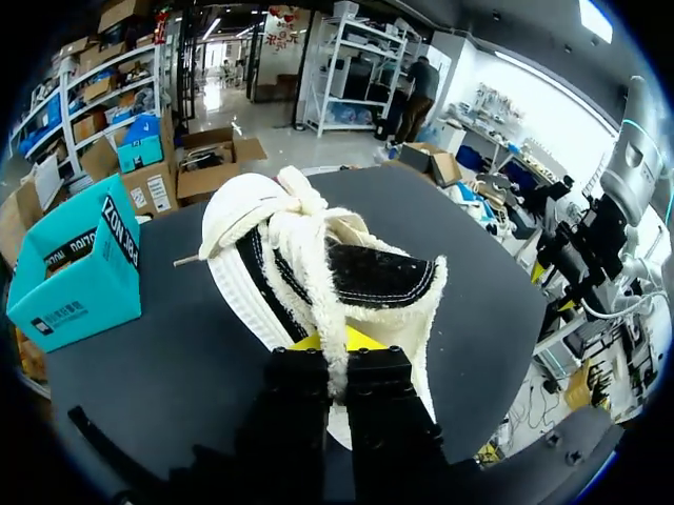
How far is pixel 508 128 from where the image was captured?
293.4cm

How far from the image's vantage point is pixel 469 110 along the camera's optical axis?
3.410 metres

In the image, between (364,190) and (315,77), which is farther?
(315,77)

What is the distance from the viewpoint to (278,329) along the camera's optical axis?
0.125 metres

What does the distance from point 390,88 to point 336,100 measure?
1.016 meters

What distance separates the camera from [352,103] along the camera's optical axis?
2.773m

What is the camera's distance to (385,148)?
6.177 ft

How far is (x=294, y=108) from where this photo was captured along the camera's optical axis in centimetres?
283.5

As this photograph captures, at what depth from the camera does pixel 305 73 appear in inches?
95.39

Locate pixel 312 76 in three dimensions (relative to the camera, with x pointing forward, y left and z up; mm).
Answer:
(2476, 383, 2431)

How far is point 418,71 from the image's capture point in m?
2.185

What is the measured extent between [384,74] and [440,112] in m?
1.464

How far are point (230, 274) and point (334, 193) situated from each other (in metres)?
0.433

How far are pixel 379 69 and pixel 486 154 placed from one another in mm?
2513

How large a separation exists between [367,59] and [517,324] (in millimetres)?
3359

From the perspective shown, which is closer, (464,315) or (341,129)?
(464,315)

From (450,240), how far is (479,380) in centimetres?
33.4

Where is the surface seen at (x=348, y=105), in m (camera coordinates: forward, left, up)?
(2.765, -0.128, 2.045)

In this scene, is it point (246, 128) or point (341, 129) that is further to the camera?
point (341, 129)

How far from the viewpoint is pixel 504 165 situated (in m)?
3.019

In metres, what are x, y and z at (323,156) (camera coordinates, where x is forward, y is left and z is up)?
(2.407, 0.176, 1.039)

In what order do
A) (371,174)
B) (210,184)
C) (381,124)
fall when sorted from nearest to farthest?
(371,174) < (210,184) < (381,124)

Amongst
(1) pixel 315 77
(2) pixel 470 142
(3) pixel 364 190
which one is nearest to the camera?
(3) pixel 364 190
